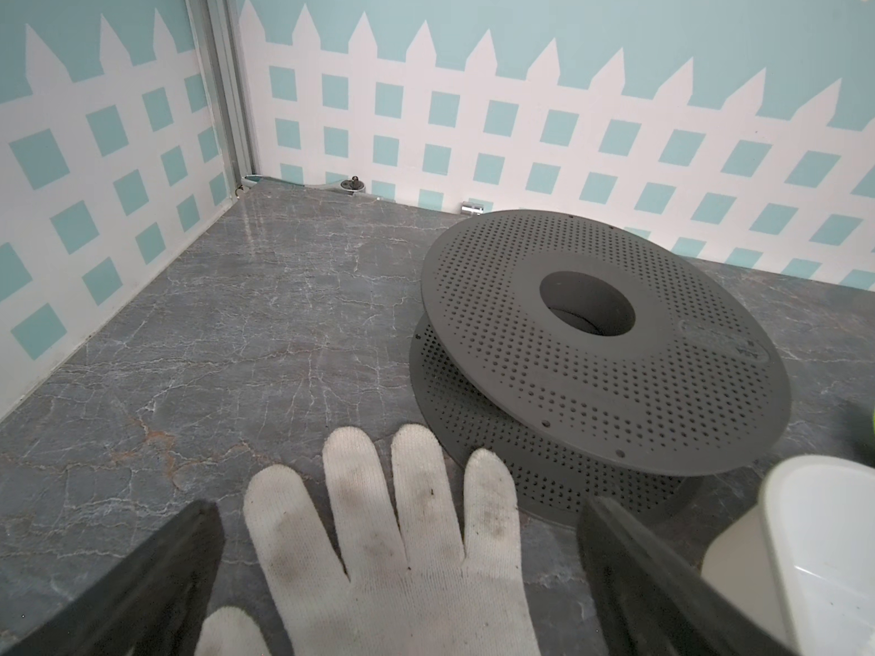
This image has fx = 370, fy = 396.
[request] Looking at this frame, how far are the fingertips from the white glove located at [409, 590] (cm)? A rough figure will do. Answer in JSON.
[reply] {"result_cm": 9}
